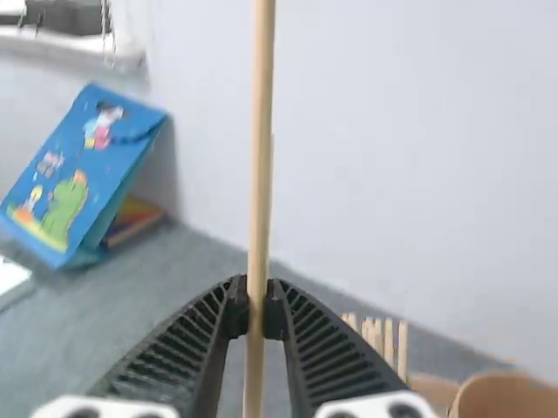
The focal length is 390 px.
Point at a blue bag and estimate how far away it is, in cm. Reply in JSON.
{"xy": [74, 186], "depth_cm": 54.5}
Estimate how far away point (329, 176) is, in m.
0.510
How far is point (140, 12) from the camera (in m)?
0.517
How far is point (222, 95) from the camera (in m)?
0.524
